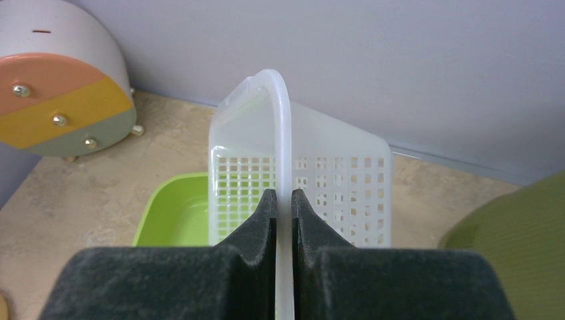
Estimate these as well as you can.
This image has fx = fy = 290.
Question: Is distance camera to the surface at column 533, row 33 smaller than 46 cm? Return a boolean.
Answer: True

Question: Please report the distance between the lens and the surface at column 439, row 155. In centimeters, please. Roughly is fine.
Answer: Approximately 56 cm.

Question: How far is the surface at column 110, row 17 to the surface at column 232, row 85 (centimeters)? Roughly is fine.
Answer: Approximately 25 cm.

